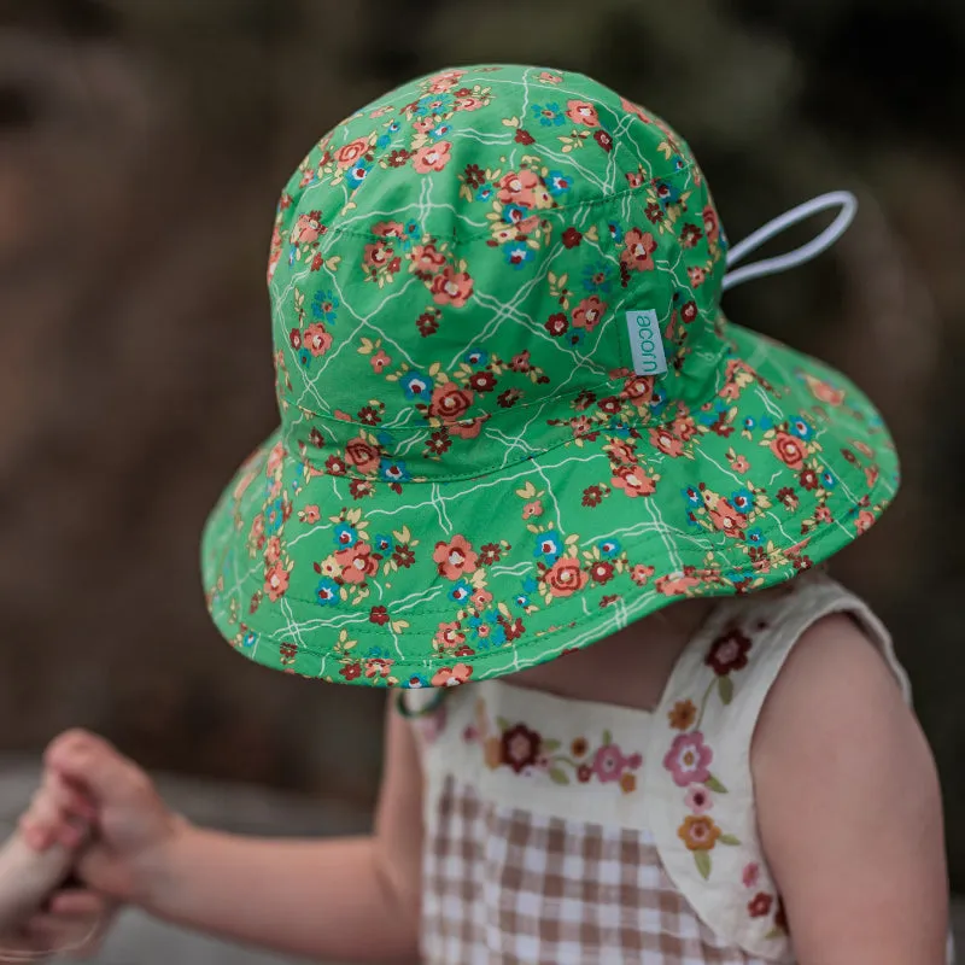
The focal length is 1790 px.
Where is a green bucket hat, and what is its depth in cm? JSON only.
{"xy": [515, 398], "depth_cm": 68.6}
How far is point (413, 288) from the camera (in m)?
0.668
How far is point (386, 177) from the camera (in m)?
0.678
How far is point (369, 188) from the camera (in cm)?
68.1
